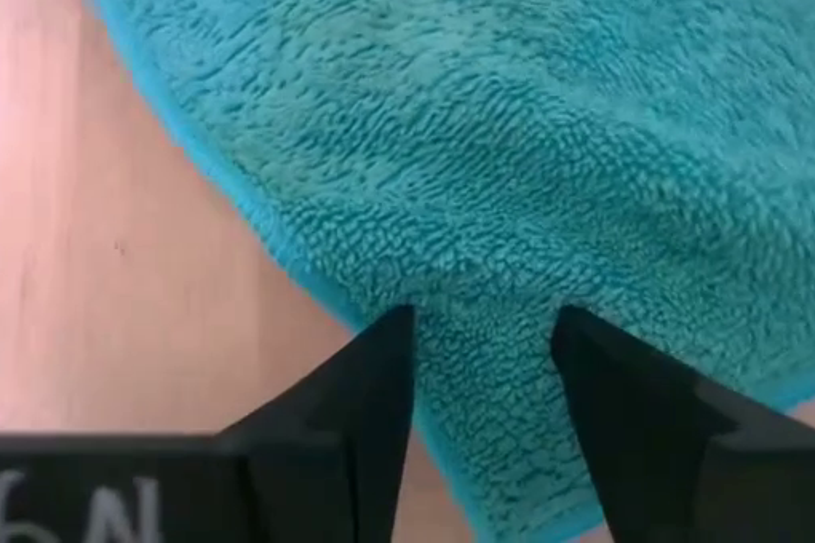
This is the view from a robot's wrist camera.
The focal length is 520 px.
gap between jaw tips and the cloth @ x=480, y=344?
Approximately 0.002 m.

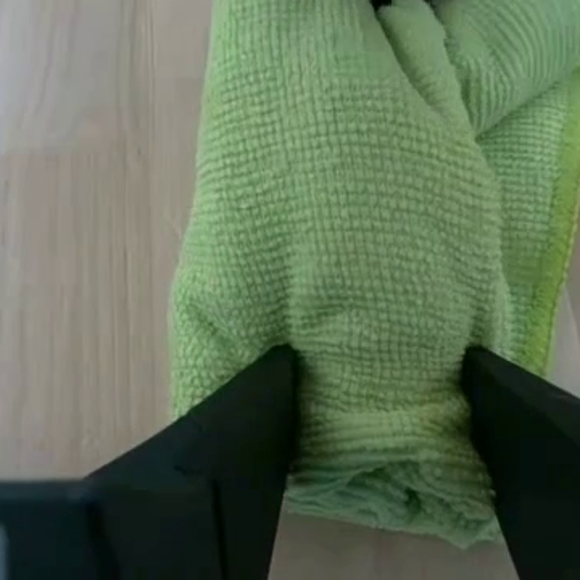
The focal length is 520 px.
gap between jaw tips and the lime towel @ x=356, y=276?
Approximately 0.026 m.

